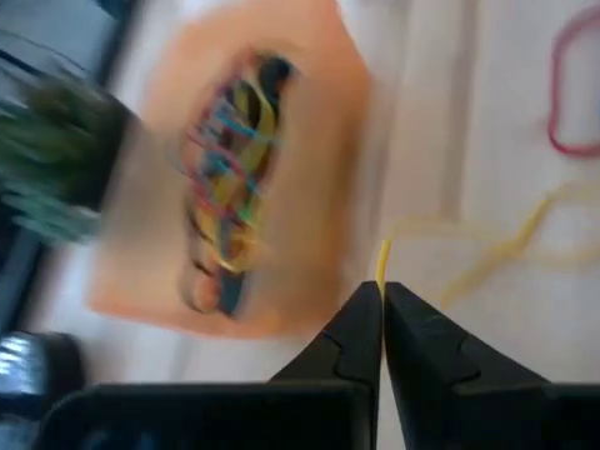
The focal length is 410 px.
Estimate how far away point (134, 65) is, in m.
0.431
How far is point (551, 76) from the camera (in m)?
0.187
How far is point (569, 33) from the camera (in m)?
0.189
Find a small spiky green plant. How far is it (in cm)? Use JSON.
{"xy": [34, 138], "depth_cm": 25.8}
